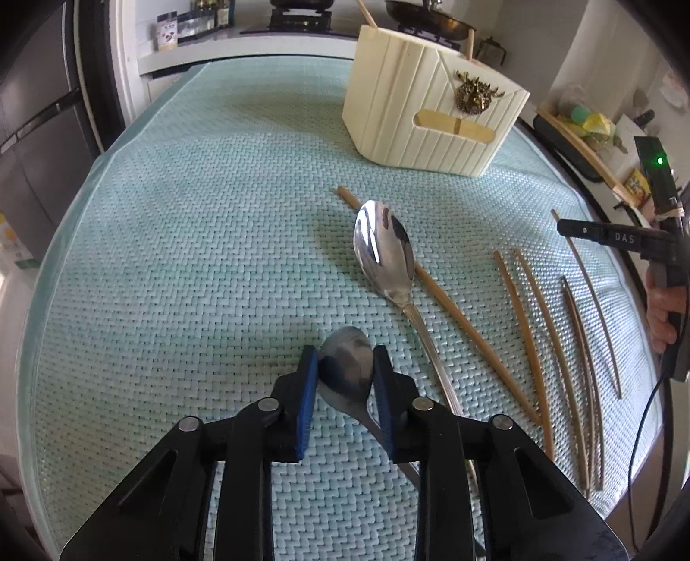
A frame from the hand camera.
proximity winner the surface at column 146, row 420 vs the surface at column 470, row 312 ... the surface at column 146, row 420
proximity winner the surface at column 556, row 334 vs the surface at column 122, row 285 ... the surface at column 122, row 285
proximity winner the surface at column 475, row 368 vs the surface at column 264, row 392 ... the surface at column 264, row 392
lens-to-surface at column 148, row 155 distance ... 19.5 cm
